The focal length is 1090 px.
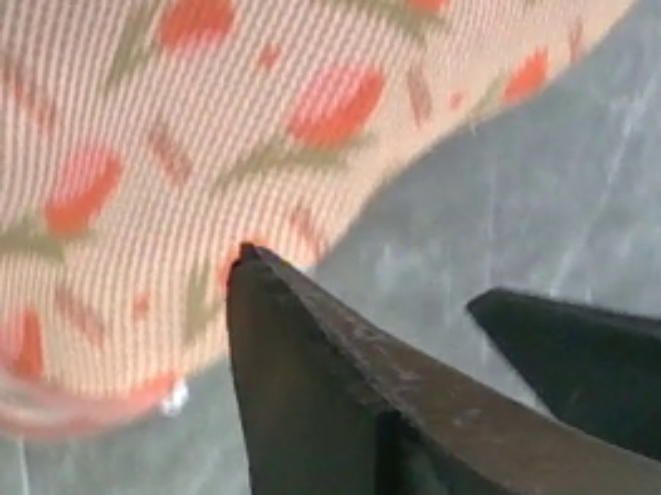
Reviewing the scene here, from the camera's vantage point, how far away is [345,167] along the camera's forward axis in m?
0.31

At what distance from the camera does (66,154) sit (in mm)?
237

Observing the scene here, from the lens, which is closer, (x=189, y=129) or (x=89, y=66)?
(x=89, y=66)

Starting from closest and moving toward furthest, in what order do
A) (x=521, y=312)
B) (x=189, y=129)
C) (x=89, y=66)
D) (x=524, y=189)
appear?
1. (x=89, y=66)
2. (x=189, y=129)
3. (x=521, y=312)
4. (x=524, y=189)

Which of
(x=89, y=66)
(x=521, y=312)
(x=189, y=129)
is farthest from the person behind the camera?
(x=521, y=312)

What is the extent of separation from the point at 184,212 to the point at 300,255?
4.2 cm

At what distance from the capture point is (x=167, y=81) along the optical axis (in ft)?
0.85

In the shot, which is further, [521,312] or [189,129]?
[521,312]

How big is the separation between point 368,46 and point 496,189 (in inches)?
6.13

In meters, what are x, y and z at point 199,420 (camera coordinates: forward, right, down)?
(0.360, -0.043, 0.056)

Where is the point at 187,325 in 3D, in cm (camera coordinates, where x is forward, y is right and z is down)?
(28.5, -3.7, 2.0)

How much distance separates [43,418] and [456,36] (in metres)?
0.15

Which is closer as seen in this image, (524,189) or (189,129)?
(189,129)

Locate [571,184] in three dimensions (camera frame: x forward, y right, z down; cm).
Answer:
(47.2, 9.2, -2.6)

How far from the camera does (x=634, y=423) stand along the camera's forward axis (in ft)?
1.17

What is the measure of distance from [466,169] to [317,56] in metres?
0.14

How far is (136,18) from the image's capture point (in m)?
0.24

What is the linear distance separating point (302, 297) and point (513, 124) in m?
0.32

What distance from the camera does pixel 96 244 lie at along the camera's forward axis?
10.28 inches

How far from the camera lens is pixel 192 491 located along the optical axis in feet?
1.20

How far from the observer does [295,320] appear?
11.6 cm

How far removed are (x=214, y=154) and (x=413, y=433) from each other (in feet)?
0.65

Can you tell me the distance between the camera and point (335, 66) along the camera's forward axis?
291 mm
